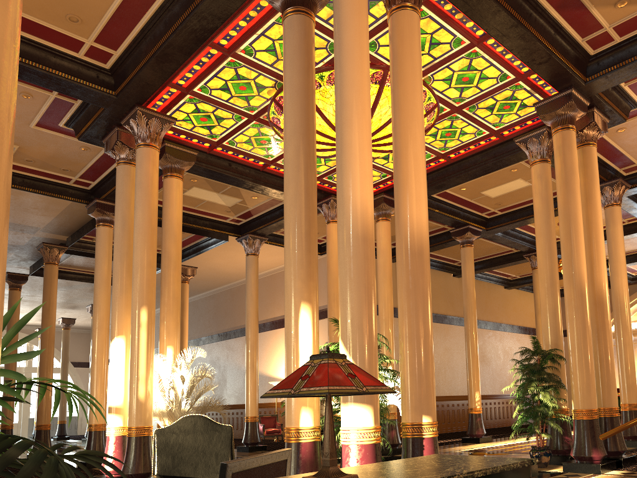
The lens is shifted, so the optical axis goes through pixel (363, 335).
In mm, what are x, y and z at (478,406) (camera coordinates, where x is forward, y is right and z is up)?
(14397, 3157, -1881)

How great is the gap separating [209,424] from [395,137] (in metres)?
3.56

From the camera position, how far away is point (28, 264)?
60.6ft

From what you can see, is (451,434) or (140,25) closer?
(140,25)

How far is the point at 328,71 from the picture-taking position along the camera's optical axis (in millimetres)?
8097

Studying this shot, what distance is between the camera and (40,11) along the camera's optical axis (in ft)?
22.5

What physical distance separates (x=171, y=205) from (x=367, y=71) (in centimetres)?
570

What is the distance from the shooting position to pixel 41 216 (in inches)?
557

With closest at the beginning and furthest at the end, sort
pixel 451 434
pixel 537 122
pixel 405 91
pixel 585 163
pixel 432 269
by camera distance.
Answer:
pixel 405 91, pixel 585 163, pixel 537 122, pixel 451 434, pixel 432 269

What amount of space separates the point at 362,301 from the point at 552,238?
19.6 ft

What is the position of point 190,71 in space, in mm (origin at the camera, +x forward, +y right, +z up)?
(8124, -2625, 3966)

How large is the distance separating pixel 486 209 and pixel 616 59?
659cm

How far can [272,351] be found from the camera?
2002 cm

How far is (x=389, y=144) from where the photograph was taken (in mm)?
9552

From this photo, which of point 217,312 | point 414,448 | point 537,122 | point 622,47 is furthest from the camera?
point 217,312

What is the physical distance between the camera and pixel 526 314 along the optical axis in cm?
2470

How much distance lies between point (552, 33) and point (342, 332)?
5.62 metres

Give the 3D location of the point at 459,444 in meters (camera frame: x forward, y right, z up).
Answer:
(14.18, 2.62, -2.85)

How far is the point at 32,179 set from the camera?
11.5 meters

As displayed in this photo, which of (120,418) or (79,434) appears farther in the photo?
(79,434)

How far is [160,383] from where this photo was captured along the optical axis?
935 centimetres

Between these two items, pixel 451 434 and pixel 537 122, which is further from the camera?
pixel 451 434

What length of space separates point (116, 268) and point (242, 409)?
12803 millimetres
